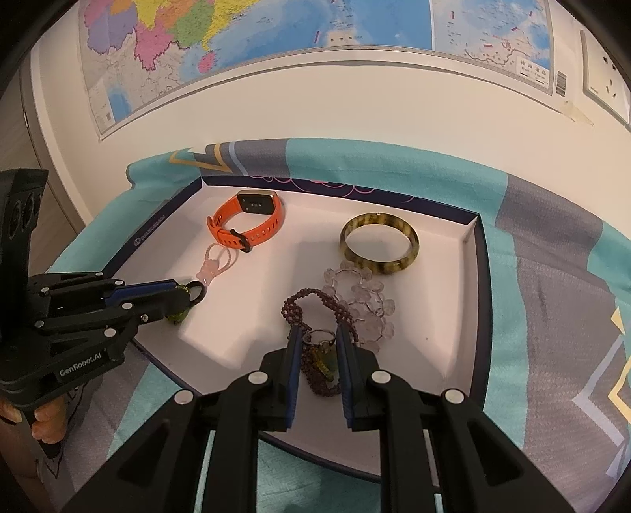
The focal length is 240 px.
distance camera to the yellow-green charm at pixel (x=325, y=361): 0.119 m
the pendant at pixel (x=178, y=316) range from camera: 0.154 m
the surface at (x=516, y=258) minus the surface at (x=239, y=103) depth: -0.093 m
